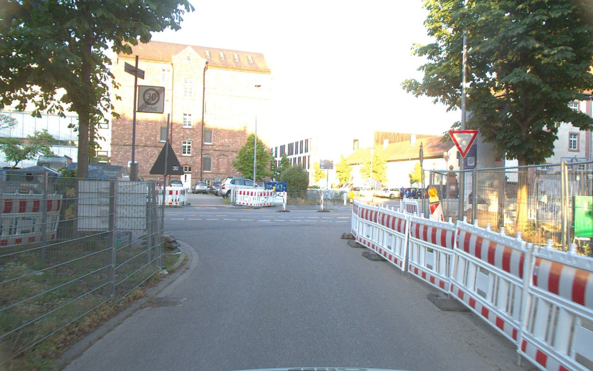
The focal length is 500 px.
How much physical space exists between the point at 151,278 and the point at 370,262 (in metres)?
4.88

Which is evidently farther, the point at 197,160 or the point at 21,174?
the point at 197,160

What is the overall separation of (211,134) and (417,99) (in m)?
58.8

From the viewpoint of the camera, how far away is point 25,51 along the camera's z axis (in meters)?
8.15

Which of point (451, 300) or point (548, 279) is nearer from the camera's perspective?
point (548, 279)

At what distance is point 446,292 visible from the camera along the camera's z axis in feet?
24.1

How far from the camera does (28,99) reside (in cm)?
988

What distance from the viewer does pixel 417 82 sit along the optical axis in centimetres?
1592

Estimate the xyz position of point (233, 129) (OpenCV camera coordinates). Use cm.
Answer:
(-989, -734, 7286)

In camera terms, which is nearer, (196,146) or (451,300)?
(451,300)

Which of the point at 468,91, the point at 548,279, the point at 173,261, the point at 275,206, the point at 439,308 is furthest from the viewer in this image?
the point at 275,206

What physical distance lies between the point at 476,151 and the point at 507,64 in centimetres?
307

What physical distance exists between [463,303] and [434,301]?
0.75 m

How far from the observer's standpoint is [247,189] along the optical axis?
39.5m

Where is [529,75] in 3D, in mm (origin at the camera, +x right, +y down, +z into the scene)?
(5546, -2474, 12143)

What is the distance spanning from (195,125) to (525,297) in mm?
68357

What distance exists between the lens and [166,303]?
275 inches

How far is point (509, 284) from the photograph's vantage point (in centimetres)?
531

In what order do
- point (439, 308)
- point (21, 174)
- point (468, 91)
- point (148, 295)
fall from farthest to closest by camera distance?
point (468, 91), point (21, 174), point (148, 295), point (439, 308)

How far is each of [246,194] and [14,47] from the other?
2566 cm

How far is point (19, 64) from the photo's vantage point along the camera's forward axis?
808 centimetres

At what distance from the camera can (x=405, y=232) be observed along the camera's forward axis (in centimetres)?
932

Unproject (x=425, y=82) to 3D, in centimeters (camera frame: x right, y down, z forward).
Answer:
(347, -269, 1401)
